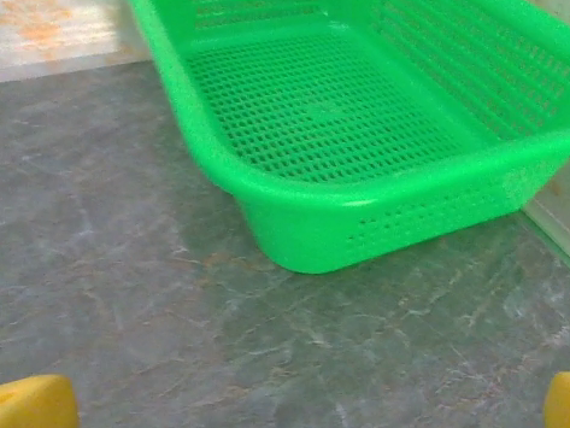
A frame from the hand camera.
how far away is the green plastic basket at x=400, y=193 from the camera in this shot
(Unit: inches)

~7.5 in

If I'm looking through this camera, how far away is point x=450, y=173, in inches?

~7.8 in

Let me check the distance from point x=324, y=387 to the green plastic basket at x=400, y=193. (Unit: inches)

~4.1 in

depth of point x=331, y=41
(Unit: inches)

~19.1 in

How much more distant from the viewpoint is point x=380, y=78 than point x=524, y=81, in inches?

~4.5 in

